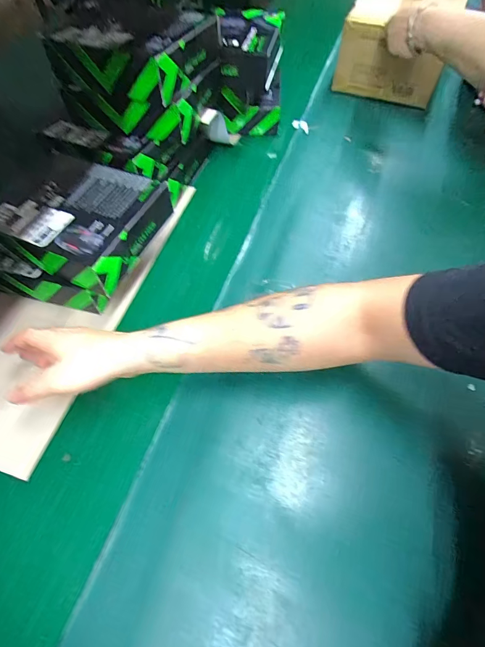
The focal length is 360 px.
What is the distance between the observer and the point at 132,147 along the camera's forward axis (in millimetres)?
506

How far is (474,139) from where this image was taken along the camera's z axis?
0.681 meters

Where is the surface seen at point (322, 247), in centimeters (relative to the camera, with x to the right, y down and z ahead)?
(11.8, -11.4, 53.0)

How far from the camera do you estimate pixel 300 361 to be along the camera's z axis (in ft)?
1.131

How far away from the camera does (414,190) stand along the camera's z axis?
60.7 centimetres

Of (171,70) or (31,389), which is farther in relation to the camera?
(171,70)

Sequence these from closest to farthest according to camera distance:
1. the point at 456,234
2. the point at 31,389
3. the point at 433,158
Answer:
the point at 31,389 → the point at 456,234 → the point at 433,158

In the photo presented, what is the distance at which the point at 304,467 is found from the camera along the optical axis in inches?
14.64

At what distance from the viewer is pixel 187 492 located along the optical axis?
1.165 feet

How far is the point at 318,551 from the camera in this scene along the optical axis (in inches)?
13.44

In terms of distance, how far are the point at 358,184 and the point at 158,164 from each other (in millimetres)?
333

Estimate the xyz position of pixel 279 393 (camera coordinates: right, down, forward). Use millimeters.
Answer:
(41, 78, 411)

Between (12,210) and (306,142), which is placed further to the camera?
(306,142)

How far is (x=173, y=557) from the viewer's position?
331 millimetres

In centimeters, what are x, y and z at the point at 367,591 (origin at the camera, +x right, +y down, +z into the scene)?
(10.9, 23.4, 33.0)

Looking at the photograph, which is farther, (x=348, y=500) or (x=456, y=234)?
(x=456, y=234)

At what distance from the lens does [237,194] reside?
0.787 metres

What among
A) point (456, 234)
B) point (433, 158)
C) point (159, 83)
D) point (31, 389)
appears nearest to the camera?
point (31, 389)

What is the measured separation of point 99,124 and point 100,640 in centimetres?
60.5

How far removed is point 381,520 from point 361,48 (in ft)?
2.653

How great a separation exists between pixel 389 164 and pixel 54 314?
60.7 cm

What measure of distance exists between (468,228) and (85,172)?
567 mm

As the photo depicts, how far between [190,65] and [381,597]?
63.5 centimetres
